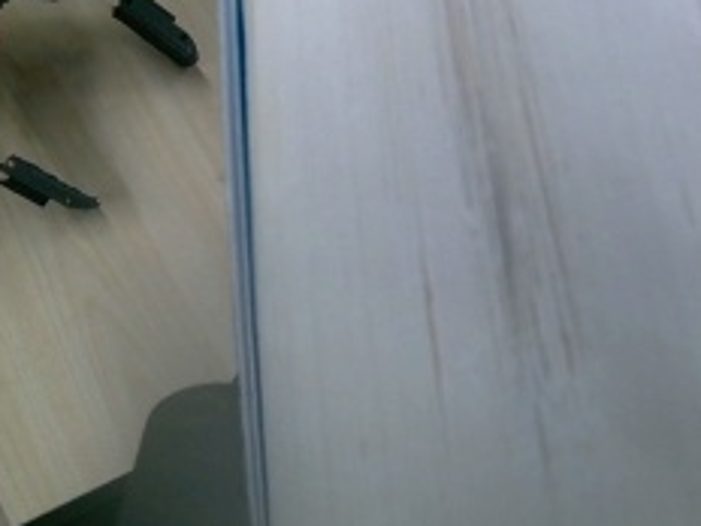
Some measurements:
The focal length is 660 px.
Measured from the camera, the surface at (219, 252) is 314 mm away.
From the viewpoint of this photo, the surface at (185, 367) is 302 mm away.
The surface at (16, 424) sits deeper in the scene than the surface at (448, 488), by 251 mm.
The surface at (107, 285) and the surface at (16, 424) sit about 69 mm from each other.
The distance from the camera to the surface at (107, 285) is 321 mm.
